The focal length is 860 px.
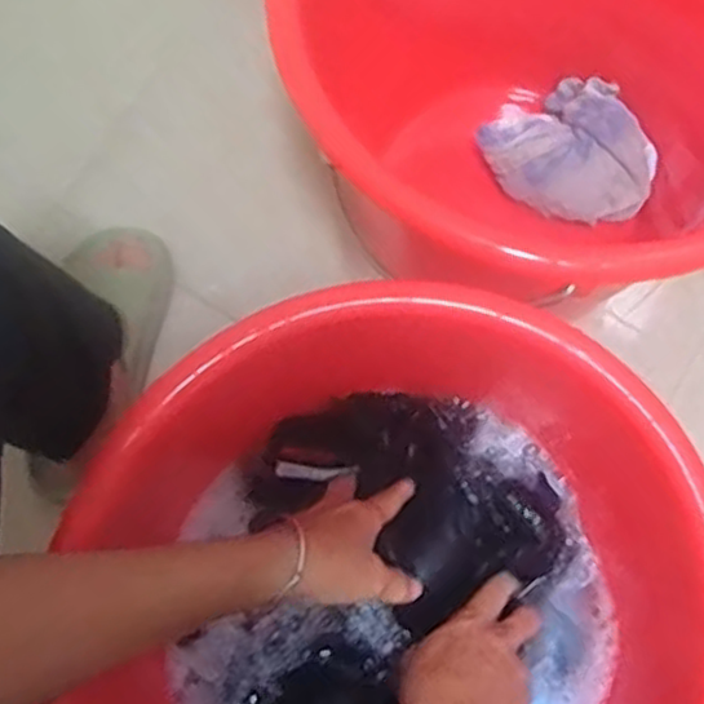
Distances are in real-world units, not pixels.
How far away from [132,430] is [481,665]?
0.250 meters

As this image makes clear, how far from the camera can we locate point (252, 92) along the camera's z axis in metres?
0.852

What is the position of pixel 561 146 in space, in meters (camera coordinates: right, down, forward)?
(0.186, -0.182, 0.755)

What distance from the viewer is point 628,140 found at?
739 mm

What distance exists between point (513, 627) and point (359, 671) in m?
0.105

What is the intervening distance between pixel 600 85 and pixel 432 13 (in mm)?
166

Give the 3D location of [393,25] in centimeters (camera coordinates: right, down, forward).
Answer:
(3.8, -28.9, 76.6)

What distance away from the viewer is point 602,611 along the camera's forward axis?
562mm

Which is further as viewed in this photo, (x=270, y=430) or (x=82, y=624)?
(x=270, y=430)

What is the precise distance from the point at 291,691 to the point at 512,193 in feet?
1.559

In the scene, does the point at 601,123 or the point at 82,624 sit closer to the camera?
the point at 82,624

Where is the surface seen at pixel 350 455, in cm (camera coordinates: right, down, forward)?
(0.0, 7.2, 60.0)

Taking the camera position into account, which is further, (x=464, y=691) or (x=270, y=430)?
(x=270, y=430)

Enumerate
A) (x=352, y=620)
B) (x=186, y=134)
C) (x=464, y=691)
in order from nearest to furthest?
1. (x=464, y=691)
2. (x=352, y=620)
3. (x=186, y=134)

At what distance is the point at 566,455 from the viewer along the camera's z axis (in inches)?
24.45

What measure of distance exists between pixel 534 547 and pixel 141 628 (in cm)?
28.4

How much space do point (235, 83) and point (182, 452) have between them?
0.454 m

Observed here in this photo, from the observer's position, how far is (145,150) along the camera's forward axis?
866mm

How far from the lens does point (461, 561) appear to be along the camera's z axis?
583 millimetres

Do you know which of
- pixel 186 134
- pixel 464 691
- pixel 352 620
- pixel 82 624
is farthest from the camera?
pixel 186 134

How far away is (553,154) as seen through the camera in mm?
758

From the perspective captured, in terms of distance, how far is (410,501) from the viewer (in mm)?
587

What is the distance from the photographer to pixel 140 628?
0.399 m
